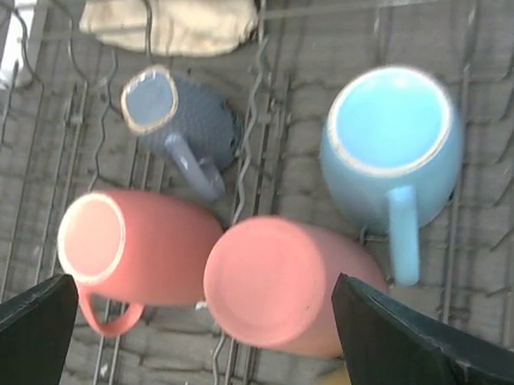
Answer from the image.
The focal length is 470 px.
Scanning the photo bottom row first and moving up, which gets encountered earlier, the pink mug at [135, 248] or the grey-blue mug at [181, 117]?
The pink mug.
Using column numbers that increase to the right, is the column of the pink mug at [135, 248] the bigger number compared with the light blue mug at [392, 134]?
No.
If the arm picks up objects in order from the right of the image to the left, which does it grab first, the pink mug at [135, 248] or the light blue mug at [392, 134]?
The light blue mug.
